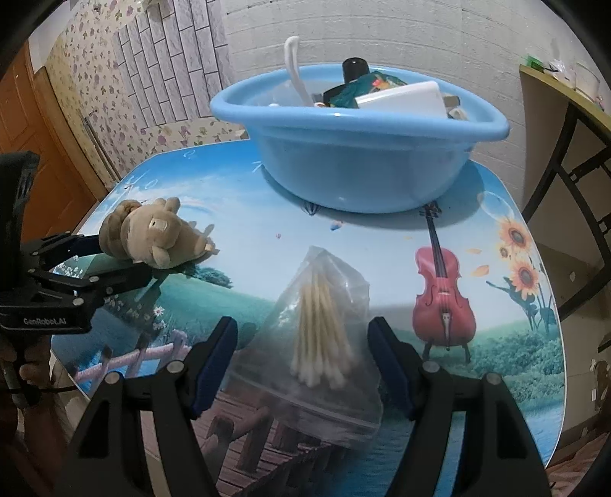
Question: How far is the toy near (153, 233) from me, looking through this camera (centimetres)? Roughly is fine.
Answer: 13 cm

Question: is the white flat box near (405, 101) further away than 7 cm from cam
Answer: yes

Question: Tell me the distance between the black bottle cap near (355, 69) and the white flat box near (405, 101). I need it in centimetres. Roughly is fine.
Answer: 9 cm

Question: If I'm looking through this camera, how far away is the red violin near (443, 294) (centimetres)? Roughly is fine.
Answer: 13 cm

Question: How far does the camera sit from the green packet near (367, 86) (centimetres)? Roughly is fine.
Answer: 13 cm

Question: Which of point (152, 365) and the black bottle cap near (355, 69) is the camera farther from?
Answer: the black bottle cap near (355, 69)

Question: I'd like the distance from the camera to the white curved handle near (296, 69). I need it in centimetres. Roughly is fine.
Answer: 12 cm

